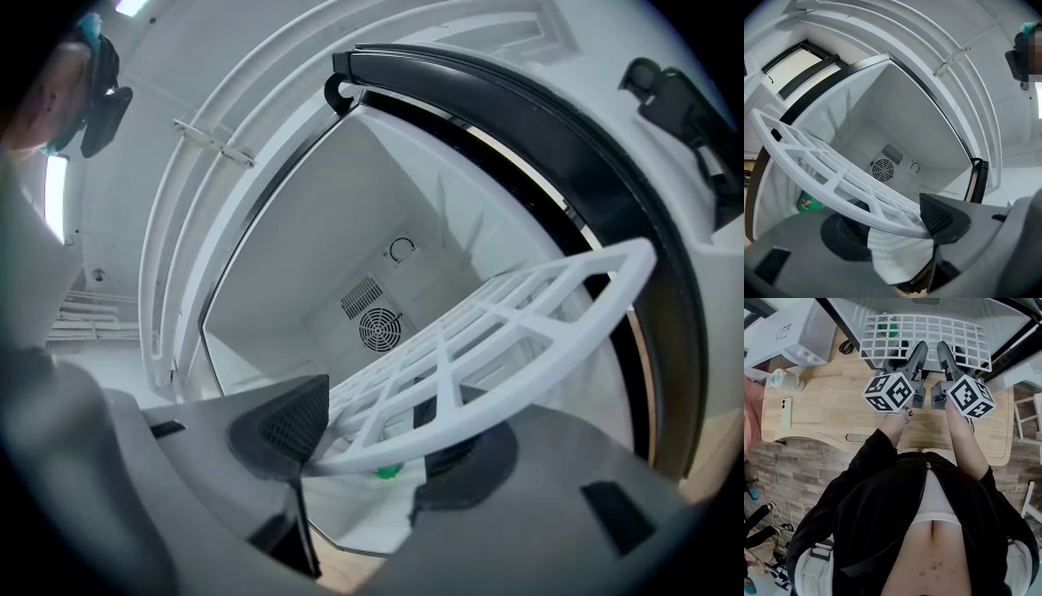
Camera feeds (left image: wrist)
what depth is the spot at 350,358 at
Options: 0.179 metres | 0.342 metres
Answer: 0.342 metres
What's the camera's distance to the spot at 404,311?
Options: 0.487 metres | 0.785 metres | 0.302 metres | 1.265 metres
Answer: 0.302 metres
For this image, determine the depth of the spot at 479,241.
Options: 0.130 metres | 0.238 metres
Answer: 0.130 metres
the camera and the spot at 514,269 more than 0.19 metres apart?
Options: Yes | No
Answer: No
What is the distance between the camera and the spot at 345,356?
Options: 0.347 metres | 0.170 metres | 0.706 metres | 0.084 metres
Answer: 0.347 metres
